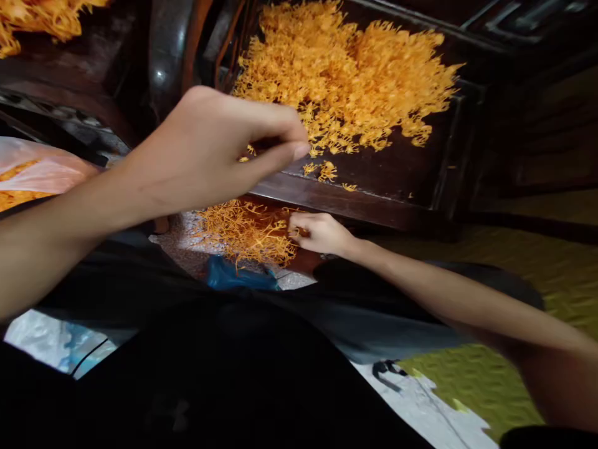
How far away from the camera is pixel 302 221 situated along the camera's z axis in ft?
1.133

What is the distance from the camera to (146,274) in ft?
0.739

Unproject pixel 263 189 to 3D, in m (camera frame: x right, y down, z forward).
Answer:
(-0.068, -0.091, 0.391)

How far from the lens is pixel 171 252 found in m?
0.575

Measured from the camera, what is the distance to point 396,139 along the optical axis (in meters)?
0.531

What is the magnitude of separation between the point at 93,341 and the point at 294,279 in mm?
625

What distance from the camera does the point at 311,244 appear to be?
1.194ft

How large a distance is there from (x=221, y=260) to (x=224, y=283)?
0.384 feet

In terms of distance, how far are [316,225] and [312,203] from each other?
0.339 ft

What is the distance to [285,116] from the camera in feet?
0.384

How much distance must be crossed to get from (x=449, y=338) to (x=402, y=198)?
1.083ft

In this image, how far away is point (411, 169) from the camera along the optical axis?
54.6 cm

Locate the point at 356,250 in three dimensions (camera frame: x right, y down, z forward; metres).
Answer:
(0.084, 0.054, 0.364)

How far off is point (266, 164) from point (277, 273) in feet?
2.220

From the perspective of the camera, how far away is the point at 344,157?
468mm

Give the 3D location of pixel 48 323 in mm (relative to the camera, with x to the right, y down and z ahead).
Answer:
(-433, 240, 219)

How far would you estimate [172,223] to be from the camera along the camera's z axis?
575 mm
